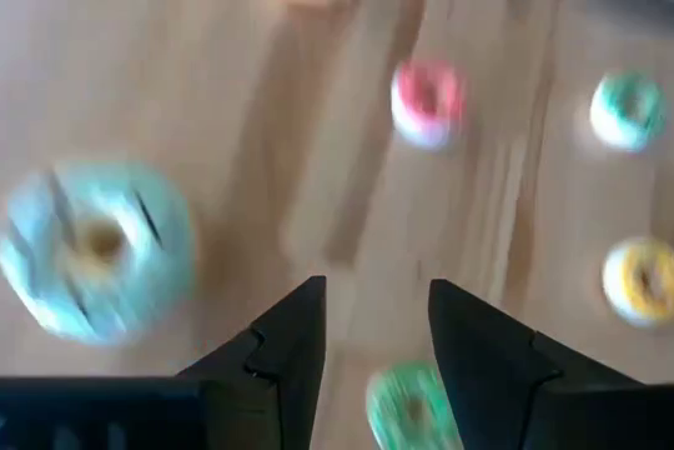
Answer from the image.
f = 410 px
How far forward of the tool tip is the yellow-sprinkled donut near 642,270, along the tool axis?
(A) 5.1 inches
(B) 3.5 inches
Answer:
(A) 5.1 inches
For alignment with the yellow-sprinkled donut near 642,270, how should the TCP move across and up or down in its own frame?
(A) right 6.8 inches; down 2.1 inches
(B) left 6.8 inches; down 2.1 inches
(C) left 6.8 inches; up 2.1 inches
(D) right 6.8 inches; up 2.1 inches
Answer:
(A) right 6.8 inches; down 2.1 inches
